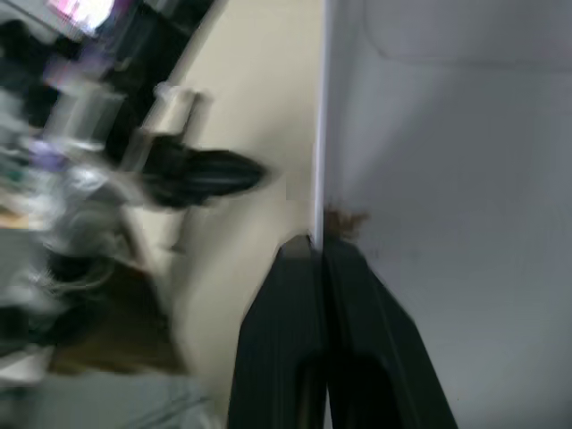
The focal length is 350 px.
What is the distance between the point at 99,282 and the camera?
1.185ft

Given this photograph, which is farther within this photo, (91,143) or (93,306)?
(93,306)

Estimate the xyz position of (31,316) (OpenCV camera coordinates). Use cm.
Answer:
(-24.0, 9.9, 33.5)

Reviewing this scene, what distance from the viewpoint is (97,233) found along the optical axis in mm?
325

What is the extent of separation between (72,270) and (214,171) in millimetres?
187

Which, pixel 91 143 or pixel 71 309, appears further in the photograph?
pixel 71 309

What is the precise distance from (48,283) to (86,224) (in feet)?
0.236

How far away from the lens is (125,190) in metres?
0.270

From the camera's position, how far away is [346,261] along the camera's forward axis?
2.95 inches

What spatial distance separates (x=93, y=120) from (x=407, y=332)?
22.3 cm

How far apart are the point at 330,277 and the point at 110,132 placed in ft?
0.672

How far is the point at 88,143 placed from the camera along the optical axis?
21.3 centimetres

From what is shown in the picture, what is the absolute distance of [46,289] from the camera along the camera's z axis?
1.072ft

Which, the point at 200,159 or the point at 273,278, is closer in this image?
the point at 273,278

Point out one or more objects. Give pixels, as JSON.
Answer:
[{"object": "lid", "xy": [447, 179]}]

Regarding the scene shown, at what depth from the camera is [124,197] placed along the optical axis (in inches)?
11.28

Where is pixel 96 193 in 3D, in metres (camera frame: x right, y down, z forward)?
(-0.154, -0.017, 0.291)

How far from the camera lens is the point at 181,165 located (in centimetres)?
26.5
